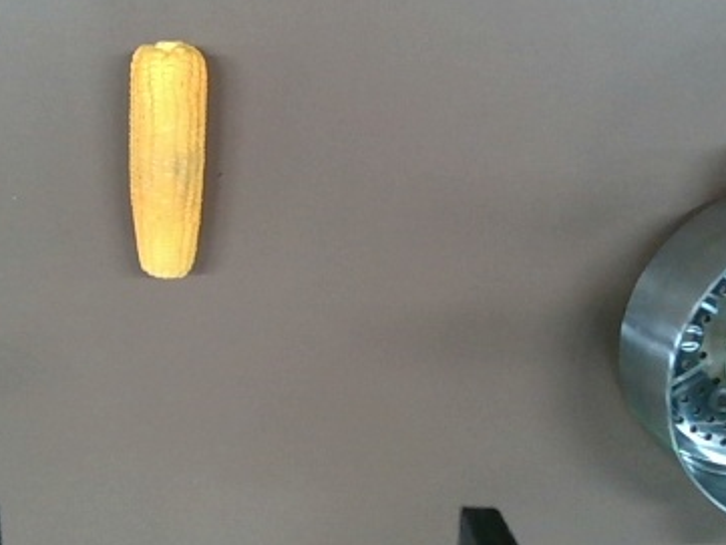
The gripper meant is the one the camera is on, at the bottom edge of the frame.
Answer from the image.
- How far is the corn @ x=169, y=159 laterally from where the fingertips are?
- Best guess: 62 mm left.
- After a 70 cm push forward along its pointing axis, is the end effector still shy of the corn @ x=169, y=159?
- No
